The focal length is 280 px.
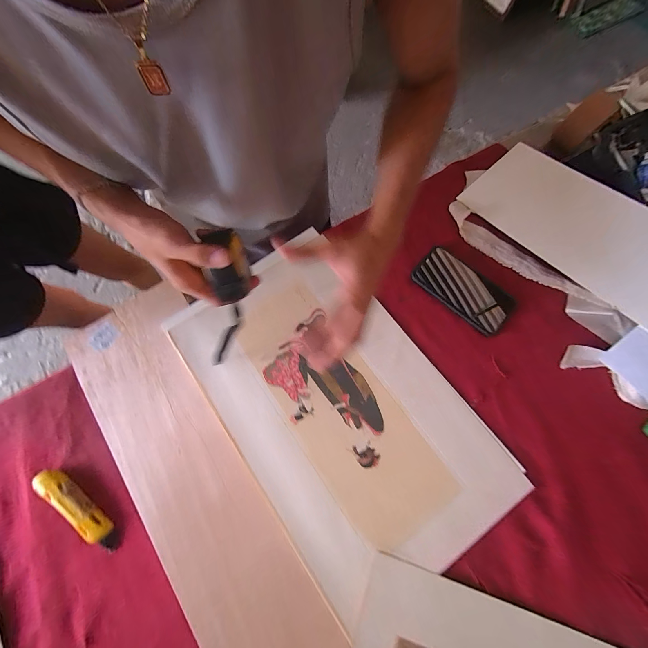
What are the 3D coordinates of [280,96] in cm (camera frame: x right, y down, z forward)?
(-3.6, -18.4, 23.0)

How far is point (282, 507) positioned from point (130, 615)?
23.4 cm

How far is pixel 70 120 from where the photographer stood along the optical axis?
20.0cm

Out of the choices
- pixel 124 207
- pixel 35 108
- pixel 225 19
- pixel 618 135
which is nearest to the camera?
pixel 225 19

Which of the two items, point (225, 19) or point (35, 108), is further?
point (35, 108)

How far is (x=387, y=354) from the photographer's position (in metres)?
0.441

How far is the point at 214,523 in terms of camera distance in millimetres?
389

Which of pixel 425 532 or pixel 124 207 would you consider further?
pixel 425 532

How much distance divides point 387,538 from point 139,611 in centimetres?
33.6

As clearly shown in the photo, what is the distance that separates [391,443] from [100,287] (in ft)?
5.106

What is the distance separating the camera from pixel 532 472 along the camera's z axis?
15.53 inches

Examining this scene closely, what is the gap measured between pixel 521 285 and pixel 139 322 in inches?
25.24

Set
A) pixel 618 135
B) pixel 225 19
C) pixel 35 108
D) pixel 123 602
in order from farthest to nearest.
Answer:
1. pixel 618 135
2. pixel 123 602
3. pixel 35 108
4. pixel 225 19

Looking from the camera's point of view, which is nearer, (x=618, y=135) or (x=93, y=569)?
(x=93, y=569)

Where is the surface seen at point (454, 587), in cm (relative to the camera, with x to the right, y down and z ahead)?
(16.7, 33.7, 36.2)

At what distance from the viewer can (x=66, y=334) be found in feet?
4.257

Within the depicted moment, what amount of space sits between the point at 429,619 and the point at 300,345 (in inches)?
15.20

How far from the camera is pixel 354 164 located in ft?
5.040

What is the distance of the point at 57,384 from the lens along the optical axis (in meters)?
0.451

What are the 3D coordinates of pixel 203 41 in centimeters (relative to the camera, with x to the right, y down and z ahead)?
(-7.0, -16.5, 16.6)

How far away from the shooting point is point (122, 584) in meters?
0.378

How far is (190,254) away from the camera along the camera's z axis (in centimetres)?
26.3

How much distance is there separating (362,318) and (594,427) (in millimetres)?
396
